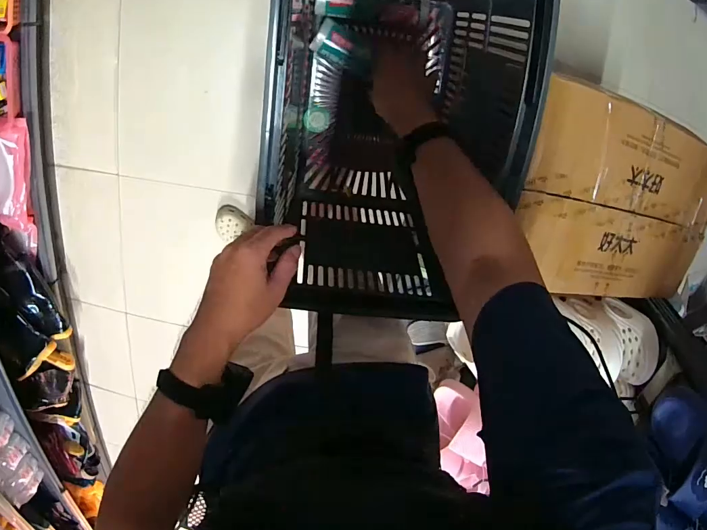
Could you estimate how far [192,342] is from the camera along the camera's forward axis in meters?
0.381

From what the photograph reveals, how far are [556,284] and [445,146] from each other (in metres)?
0.341

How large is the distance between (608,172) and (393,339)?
41.3 centimetres

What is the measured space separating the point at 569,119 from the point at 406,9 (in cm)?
27.9

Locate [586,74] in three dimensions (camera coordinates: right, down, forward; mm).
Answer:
(826, -560, 1131)

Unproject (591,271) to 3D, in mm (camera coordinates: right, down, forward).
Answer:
(419, 30, 639)

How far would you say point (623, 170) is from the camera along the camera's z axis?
0.545 m

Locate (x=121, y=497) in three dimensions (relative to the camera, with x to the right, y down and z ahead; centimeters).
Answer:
(-20.0, 24.0, 31.5)

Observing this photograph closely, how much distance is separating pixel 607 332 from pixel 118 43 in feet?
4.567

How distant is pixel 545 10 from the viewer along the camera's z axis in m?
0.371

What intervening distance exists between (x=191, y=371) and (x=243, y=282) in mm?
100

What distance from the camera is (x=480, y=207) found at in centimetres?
39.4

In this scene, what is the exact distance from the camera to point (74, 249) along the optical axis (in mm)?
1296

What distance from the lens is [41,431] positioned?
1566 mm

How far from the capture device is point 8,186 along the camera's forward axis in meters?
0.894

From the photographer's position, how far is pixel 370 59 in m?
0.555

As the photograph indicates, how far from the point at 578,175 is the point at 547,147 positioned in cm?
8.0

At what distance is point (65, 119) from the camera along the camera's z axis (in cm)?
103.1
